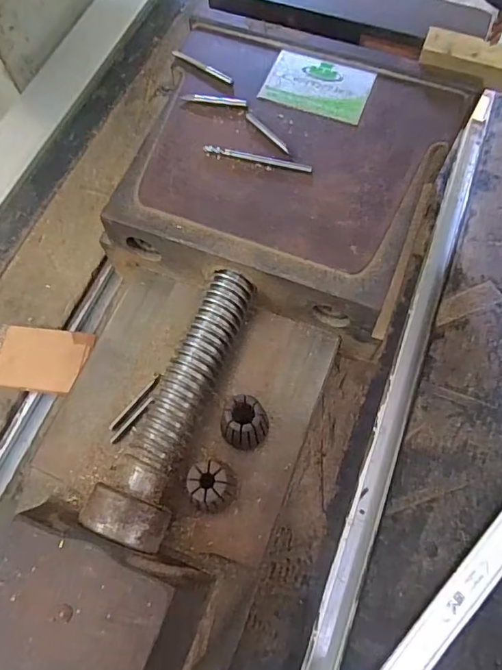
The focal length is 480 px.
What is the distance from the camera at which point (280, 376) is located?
219mm

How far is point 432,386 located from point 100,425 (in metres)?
0.188

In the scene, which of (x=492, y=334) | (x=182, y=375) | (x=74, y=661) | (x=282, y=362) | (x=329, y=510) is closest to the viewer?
(x=74, y=661)

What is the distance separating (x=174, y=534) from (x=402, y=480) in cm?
13.3

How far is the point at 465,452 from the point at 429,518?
43 millimetres

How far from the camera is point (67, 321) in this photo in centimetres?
30.5

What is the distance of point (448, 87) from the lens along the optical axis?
0.228 metres

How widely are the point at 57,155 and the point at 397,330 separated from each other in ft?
0.895

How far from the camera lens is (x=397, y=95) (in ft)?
0.750

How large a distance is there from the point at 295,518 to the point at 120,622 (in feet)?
0.415

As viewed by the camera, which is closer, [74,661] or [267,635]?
[74,661]

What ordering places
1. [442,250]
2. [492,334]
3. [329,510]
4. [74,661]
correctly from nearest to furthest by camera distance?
[74,661], [329,510], [492,334], [442,250]

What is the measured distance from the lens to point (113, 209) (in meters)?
0.207

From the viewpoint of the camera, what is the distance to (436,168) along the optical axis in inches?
8.92

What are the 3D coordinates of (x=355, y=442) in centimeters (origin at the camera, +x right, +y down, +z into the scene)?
(5.9, 6.1, 27.1)

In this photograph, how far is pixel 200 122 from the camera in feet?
0.734

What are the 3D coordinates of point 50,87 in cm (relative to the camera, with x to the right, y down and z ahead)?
(-17.3, -21.3, 41.1)

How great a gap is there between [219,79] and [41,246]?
0.168m

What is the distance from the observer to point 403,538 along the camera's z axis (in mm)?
250

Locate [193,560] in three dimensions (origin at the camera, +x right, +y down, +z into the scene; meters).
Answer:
(-0.023, 0.090, 0.190)

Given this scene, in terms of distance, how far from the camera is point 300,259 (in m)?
0.197

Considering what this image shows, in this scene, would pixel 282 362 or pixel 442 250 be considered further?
pixel 442 250

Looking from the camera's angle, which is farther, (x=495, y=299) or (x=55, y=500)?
(x=495, y=299)
